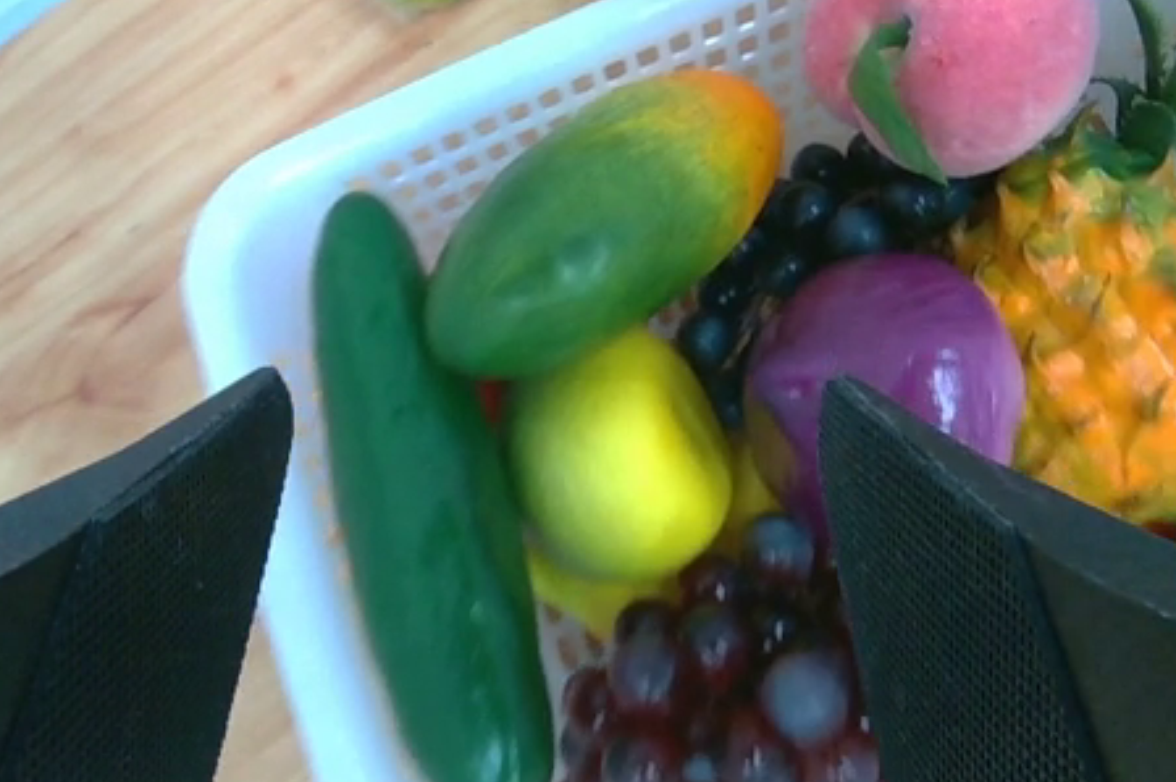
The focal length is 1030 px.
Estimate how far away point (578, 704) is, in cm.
27.0
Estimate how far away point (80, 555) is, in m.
0.085
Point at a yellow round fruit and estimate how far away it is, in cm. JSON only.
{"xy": [618, 452], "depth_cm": 26.7}
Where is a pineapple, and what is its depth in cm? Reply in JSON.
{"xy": [1148, 308], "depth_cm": 25.1}
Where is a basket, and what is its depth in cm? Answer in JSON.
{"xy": [255, 282], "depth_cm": 29.0}
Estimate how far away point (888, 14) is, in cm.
25.4
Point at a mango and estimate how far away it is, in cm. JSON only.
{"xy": [597, 216], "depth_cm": 25.0}
